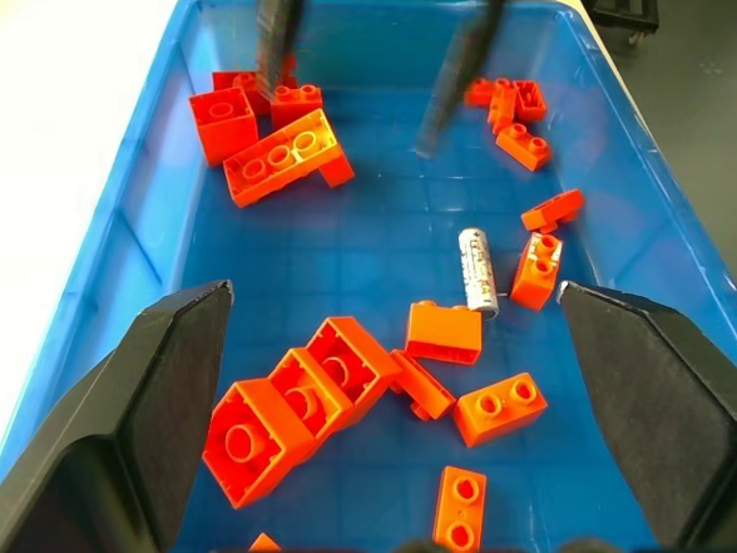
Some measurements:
[request] The battery @ (478, 271) vs the point at (627, 381): how much deeper into the scene is the first? [m] A rough figure will do.
[reply] 0.14 m
[request] Report the depth value at the point at (407, 281). [m] A rough figure will do.
[reply] 0.23 m
[request] What distance is the point at (379, 482) from the camera at? [m] A rough figure will do.
[reply] 0.18 m
[request] what is distance between the battery @ (478, 271) and the point at (149, 203)
[m] A rough figure will do.
[reply] 0.14 m
[request] Under 0.37 m from the camera, the point at (443, 394)? Return a boolean.
[reply] true
[request] What distance is the point at (250, 137) from the camera at? [m] A rough figure will do.
[reply] 0.26 m
[request] Tell me: the point at (233, 495) or the point at (149, 203), which is nearer the camera?
[reply] the point at (233, 495)
